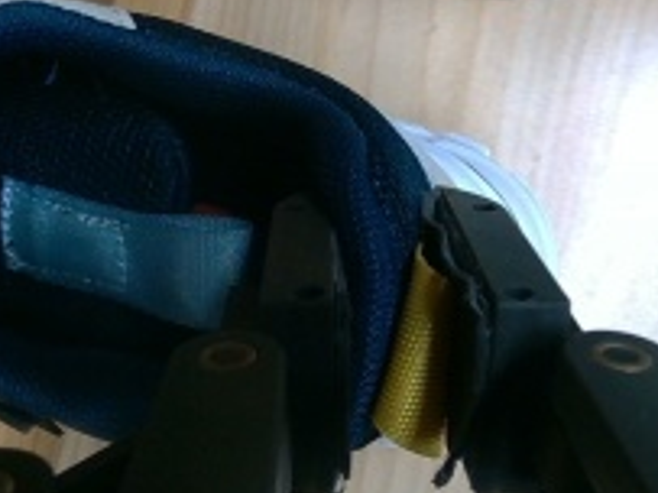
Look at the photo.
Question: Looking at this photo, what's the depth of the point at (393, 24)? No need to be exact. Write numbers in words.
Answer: Twenty-one centimetres.

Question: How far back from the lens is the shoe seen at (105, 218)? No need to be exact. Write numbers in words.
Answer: Eleven centimetres.

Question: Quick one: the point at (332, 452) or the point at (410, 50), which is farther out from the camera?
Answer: The point at (410, 50).

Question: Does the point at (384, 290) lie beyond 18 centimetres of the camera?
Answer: Nope.

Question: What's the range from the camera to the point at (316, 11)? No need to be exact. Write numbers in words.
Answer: Twenty-one centimetres.

